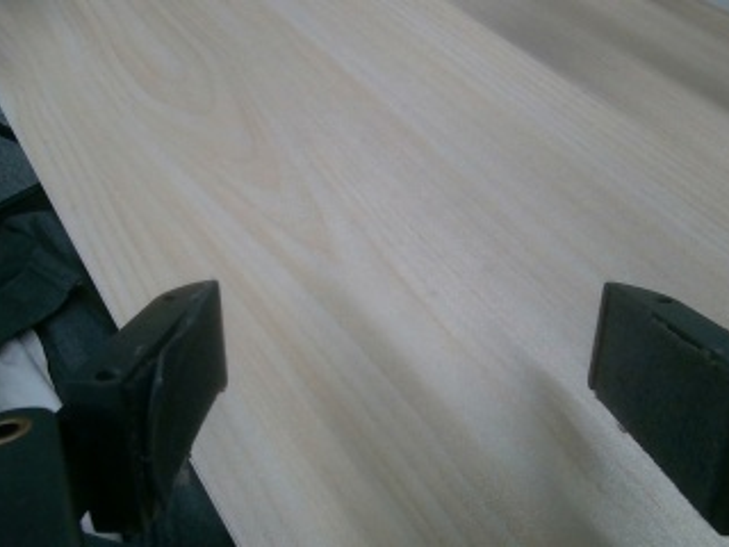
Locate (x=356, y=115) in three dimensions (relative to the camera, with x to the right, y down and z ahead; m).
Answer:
(-0.003, -0.054, 0.169)

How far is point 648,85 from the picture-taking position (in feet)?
0.52

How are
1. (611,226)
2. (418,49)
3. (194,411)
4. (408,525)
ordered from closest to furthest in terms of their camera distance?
(194,411) → (408,525) → (611,226) → (418,49)

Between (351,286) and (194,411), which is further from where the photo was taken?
(351,286)

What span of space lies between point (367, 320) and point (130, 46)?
0.16 meters

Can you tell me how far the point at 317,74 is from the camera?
0.18 meters

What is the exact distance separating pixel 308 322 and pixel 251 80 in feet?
0.33

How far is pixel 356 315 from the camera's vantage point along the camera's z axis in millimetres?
137

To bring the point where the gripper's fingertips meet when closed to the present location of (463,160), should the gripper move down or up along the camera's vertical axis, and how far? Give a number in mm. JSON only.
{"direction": "up", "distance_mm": 42}

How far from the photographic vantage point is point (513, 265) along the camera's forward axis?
137 mm

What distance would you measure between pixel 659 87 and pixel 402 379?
0.405 feet

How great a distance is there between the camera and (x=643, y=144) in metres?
0.15

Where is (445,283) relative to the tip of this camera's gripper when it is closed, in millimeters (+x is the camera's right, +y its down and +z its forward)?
(14, -4, 25)

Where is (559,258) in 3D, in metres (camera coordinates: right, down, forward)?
(0.054, -0.004, 0.136)

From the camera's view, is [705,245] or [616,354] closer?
[616,354]

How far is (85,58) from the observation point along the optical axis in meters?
0.20

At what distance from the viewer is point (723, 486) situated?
0.218ft

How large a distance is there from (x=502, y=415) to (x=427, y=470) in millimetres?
22

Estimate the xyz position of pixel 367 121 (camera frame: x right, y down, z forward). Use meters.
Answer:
(0.001, -0.051, 0.167)

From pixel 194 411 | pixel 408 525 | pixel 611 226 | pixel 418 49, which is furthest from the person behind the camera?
pixel 418 49

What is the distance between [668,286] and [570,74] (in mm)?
78

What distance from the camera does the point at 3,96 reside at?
19.8 centimetres

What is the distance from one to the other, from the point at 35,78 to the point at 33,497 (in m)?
0.21

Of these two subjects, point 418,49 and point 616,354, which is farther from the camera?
point 418,49

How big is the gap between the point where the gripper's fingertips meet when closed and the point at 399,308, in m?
0.02

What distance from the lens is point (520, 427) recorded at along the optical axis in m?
0.12

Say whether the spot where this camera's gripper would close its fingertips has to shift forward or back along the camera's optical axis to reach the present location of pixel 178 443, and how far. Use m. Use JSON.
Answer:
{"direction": "back", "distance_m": 0.037}
